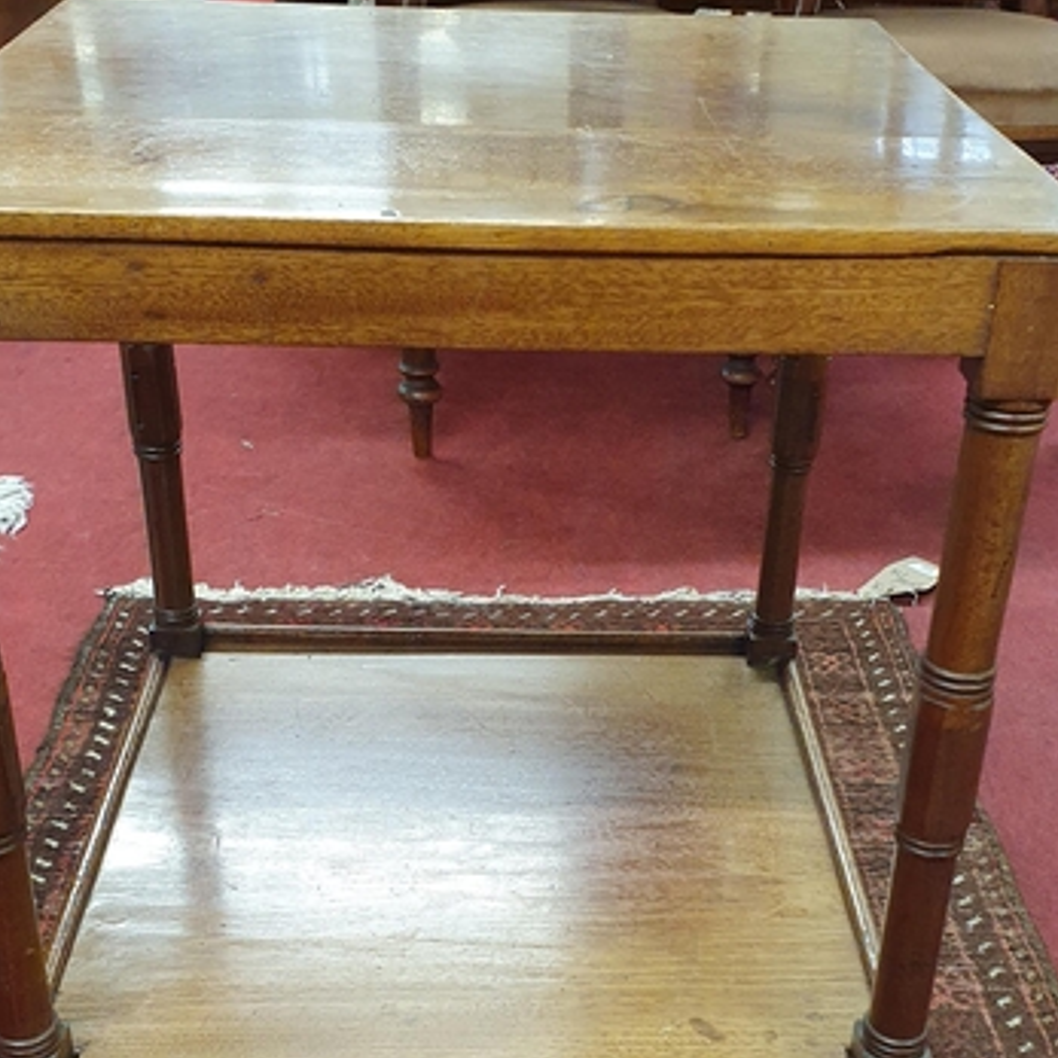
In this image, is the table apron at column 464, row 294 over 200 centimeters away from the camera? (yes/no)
No.
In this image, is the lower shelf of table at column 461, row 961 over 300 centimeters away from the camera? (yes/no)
No.
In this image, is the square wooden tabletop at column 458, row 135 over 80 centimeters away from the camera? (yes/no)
Yes.
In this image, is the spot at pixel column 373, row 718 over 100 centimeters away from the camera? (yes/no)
Yes.
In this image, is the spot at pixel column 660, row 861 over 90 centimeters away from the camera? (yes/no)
Yes.
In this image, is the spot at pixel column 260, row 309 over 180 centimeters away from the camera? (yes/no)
No.
